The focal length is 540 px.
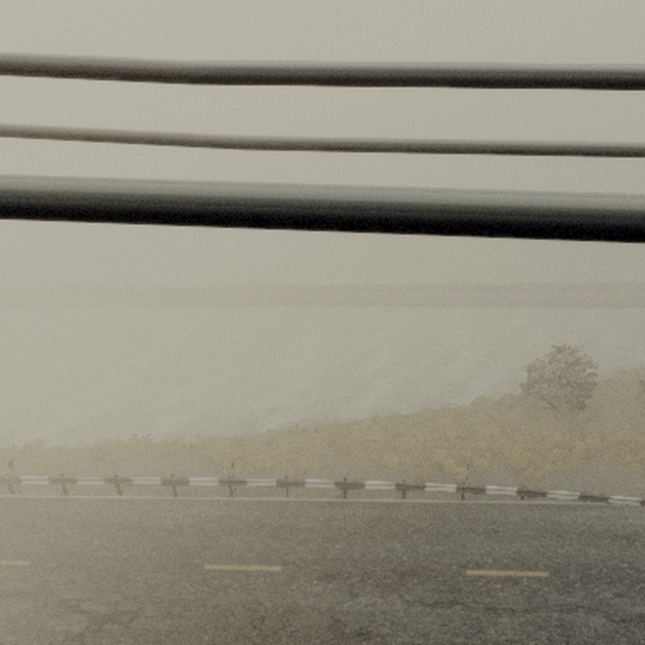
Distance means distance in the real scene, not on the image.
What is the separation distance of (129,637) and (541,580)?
423 inches

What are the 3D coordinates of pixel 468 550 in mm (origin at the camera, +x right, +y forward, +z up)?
(4280, 14727, -6680)

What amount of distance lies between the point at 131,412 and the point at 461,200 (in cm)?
2851

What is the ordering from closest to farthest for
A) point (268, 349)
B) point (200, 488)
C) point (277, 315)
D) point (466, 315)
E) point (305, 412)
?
1. point (200, 488)
2. point (305, 412)
3. point (268, 349)
4. point (466, 315)
5. point (277, 315)

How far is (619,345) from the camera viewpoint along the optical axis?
111 feet

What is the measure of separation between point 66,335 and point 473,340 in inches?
1200

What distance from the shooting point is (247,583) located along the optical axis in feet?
45.3

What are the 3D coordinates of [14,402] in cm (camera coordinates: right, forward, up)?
(-1659, 2918, -450)

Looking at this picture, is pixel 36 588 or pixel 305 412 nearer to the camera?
pixel 36 588

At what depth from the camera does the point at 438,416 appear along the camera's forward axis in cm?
2372

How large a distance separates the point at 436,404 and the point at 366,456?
269 inches

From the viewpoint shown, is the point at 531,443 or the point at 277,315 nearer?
the point at 531,443

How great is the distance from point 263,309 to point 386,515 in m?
31.6

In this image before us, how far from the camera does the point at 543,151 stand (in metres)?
3.29

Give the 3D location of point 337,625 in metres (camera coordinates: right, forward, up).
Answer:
(0.38, 12.30, -7.51)

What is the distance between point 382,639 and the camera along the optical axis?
11850mm

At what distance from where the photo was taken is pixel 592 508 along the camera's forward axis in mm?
16562

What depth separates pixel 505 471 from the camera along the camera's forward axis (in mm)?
19298

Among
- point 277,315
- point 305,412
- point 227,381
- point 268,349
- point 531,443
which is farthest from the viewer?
point 277,315

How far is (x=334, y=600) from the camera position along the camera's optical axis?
13079mm

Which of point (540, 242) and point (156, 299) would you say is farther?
point (540, 242)
